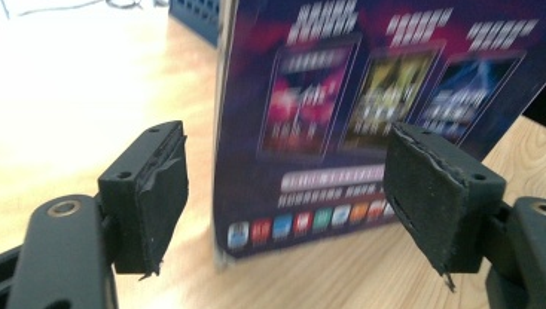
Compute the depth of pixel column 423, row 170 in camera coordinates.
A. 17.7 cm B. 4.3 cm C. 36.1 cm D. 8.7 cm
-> D.
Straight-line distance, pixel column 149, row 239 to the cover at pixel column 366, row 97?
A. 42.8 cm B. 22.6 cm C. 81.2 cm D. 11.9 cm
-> D.
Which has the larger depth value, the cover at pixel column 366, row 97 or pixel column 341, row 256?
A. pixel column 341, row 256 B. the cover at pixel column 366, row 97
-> A.
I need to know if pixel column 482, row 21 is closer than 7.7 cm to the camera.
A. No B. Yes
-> A.
